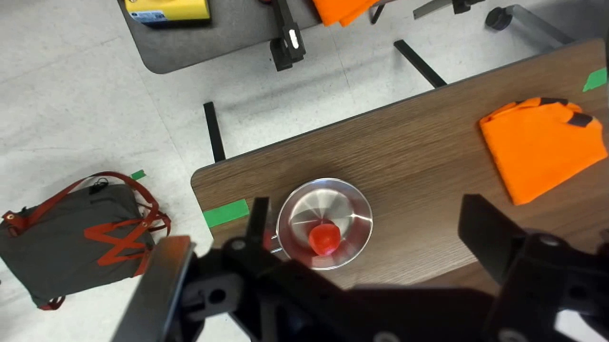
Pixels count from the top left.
Teleop here, how wide is the red ball at (324, 235) so I can set the jaws (cm)?
4.7
What's the z-distance of the red ball at (324, 235) from the camera (cm)?
51.1
